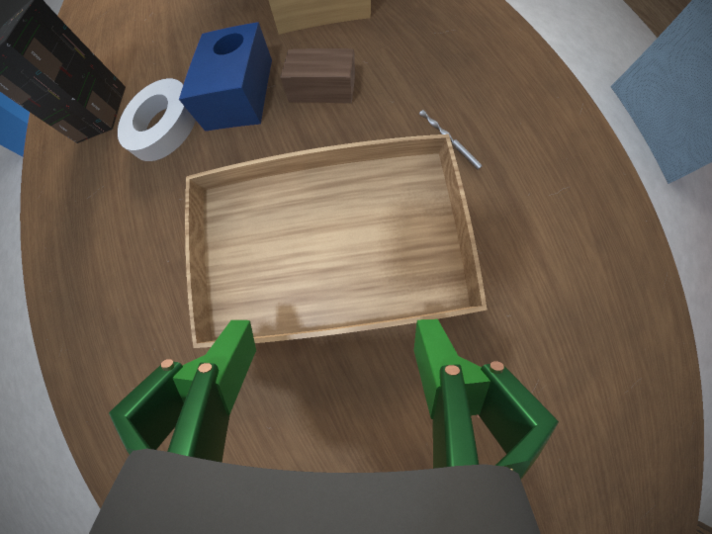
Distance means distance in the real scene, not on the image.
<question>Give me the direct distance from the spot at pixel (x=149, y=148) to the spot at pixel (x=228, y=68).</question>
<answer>7.7 cm</answer>
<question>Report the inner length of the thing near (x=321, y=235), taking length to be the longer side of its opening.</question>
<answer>14.7 cm</answer>
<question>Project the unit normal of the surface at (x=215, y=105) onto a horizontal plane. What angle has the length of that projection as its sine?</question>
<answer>90 degrees</answer>
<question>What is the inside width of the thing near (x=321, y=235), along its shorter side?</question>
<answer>9.3 cm</answer>
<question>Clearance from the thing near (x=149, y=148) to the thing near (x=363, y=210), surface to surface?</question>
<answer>4.4 cm</answer>
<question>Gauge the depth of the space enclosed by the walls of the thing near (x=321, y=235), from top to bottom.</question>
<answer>1.9 cm</answer>
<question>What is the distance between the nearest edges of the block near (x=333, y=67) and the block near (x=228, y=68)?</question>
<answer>1.8 cm</answer>
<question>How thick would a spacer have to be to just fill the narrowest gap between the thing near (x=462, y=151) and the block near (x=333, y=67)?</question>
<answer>4.4 cm</answer>
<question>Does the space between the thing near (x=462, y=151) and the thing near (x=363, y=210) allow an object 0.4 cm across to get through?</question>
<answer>yes</answer>
